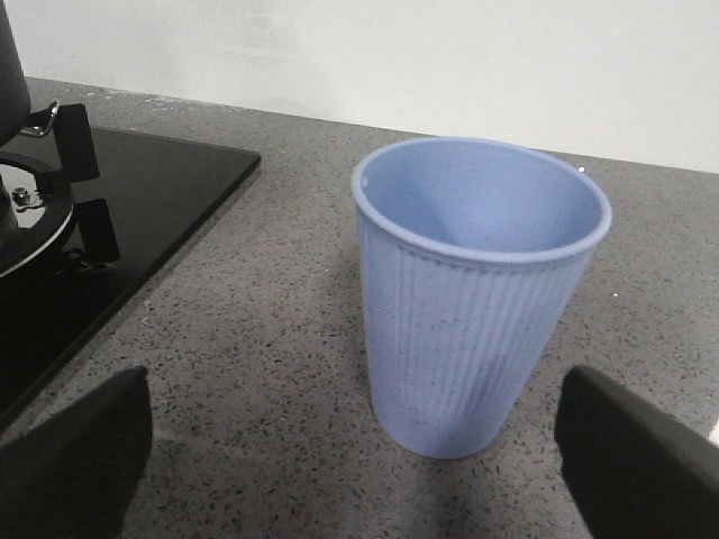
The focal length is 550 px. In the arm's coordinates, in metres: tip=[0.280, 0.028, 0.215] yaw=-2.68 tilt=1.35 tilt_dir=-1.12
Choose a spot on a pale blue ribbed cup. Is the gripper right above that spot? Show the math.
Pale blue ribbed cup: at (480, 230)
Spot straight below the gripper: below the image
Offset right in the image: about 0.049 m
Offset up in the image: about 0.110 m
Image right, in the arm's axes = (cos(yaw), sin(yaw)) = (cos(-2.68), sin(-2.68)) = (-0.895, -0.445)
Image up, in the arm's axes = (-sin(yaw), cos(yaw)) = (0.445, -0.895)
Move = offset right * image right + offset up * image up = 0.049 * (-0.895, -0.445) + 0.110 * (0.445, -0.895) = (0.005, -0.120) m
New position = tip + move = (0.280, 0.028) + (0.005, -0.120) = (0.285, -0.092) m
Distance to move = sqrt(0.005^2 + (-0.120)^2) = 0.120 m
Lined up (within 0.02 m)? 0.120 >= 0.02, so no
